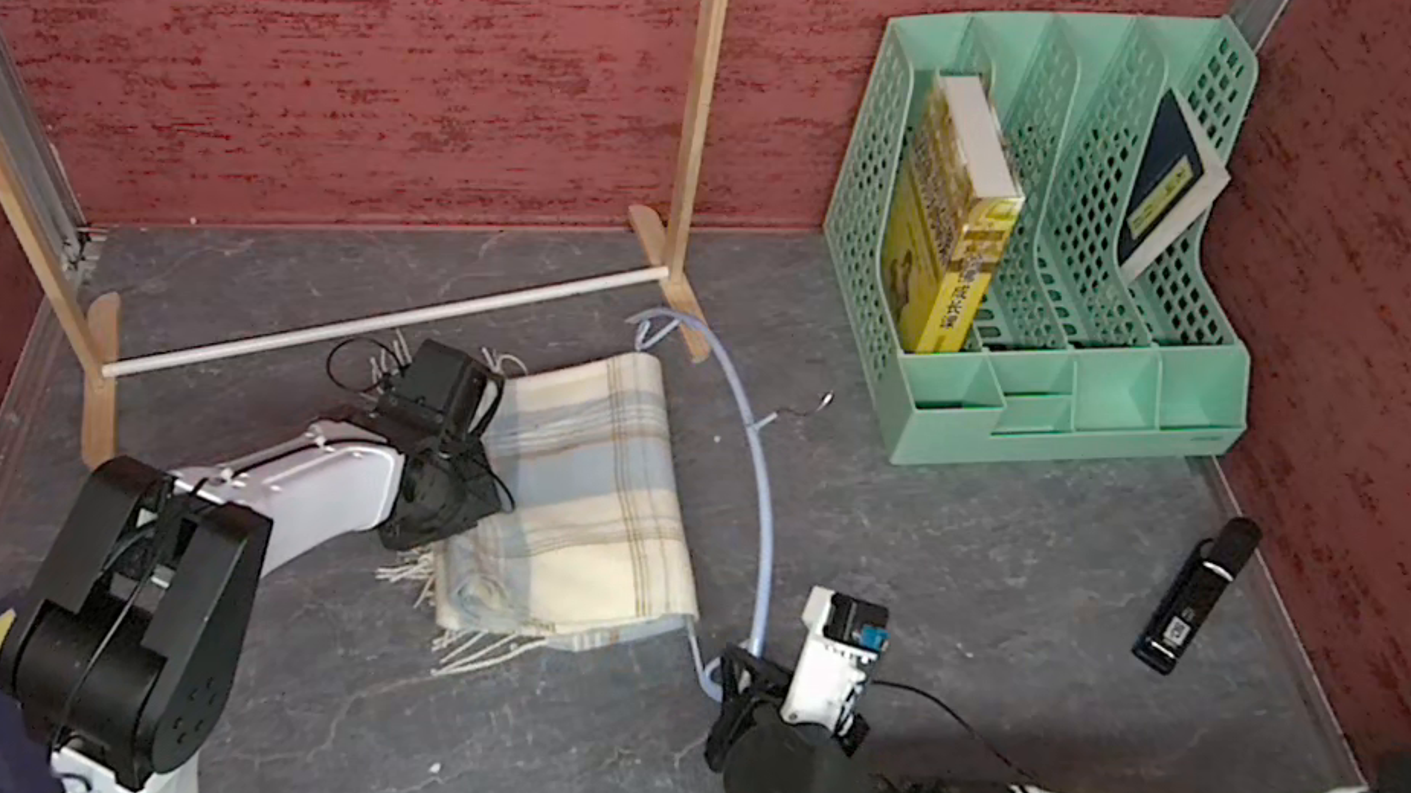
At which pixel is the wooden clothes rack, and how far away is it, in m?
(107, 371), 1.087 m
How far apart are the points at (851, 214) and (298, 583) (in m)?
0.666
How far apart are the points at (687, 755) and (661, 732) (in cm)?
2.6
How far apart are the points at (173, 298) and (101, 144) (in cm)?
18.1
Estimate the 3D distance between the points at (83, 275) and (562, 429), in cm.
58.5
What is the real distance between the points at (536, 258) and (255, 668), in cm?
52.3
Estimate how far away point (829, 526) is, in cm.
100.8
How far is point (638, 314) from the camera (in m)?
1.054
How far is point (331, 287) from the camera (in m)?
1.187
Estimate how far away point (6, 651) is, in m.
0.516
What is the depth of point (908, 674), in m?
0.924
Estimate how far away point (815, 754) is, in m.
0.616
